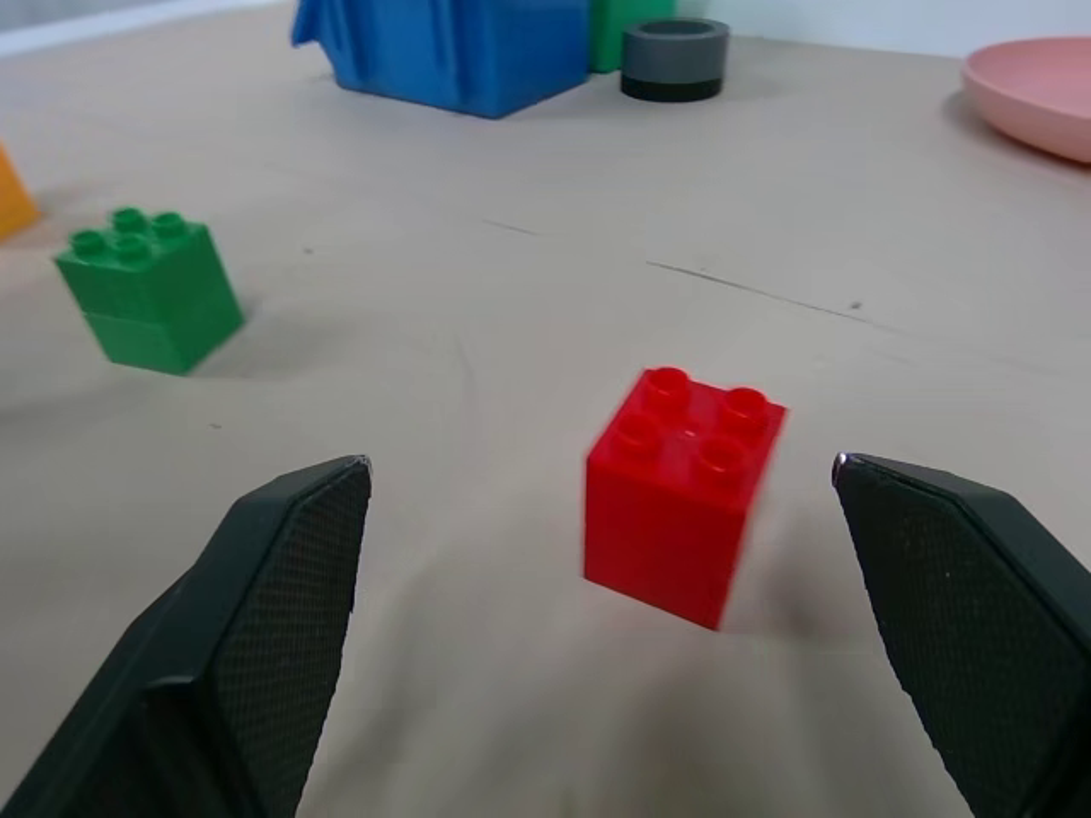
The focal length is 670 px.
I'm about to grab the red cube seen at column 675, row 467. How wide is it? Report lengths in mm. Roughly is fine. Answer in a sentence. Measured across, the red cube seen at column 675, row 467 comes to 28 millimetres.
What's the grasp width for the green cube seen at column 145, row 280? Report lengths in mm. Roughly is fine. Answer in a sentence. For the green cube seen at column 145, row 280, the width is 42 millimetres.
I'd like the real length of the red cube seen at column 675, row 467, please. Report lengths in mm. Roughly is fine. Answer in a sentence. Along its longest axis, the red cube seen at column 675, row 467 measures 44 millimetres.
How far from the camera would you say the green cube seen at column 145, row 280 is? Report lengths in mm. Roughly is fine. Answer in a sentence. From where the picture was taken, the green cube seen at column 145, row 280 is about 184 millimetres away.
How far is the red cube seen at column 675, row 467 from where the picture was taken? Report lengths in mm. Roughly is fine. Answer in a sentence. The scene depth at the red cube seen at column 675, row 467 is 118 millimetres.
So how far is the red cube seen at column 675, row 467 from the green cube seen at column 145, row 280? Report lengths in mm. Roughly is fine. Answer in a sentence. The red cube seen at column 675, row 467 and the green cube seen at column 145, row 280 are 156 millimetres apart.
